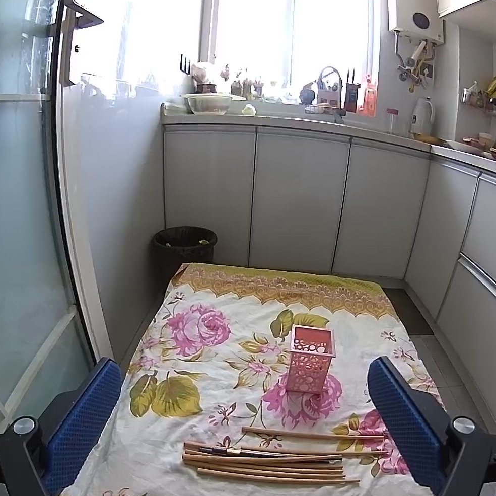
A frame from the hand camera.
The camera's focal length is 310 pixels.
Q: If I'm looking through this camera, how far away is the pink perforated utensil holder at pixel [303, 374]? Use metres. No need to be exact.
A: 0.52m
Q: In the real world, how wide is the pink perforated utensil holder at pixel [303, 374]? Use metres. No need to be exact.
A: 0.07m
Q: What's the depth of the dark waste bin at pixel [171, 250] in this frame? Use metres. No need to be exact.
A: 1.12m
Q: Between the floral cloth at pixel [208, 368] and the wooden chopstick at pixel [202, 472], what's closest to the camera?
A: the wooden chopstick
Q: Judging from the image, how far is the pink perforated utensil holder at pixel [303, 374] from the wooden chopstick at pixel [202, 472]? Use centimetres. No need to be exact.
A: 24cm
